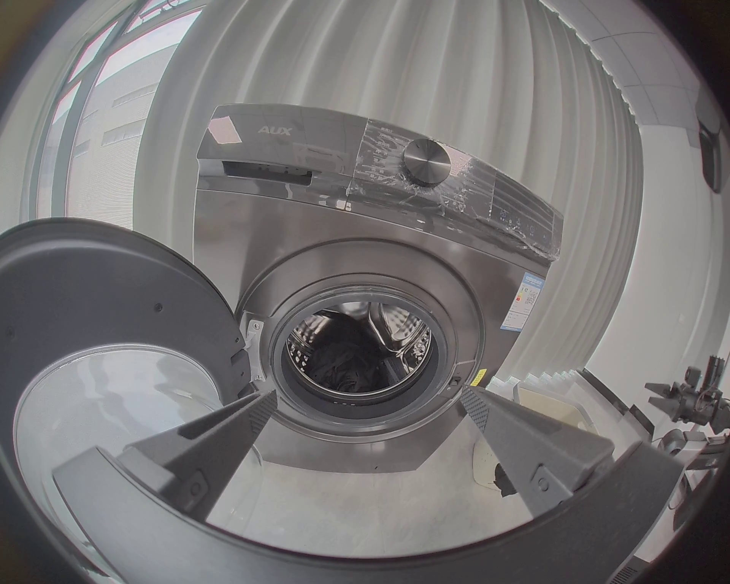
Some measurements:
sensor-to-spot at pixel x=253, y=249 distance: 9.2 in.
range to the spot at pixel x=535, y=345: 38.2 in.
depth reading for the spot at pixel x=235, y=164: 7.3 in.
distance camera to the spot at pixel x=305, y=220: 8.8 in.
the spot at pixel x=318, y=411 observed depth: 14.6 in.
